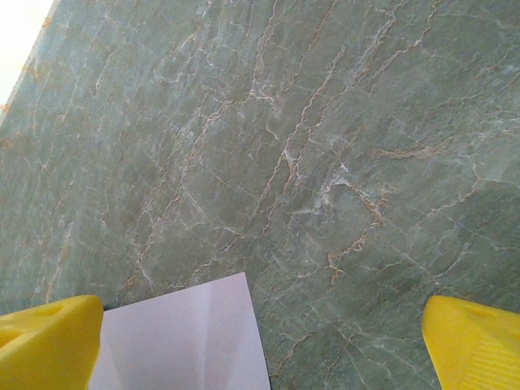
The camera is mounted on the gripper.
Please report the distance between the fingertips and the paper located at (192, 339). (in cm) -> Measured at the fingertips, my distance to the paper located at (192, 339) is 11.8 centimetres.
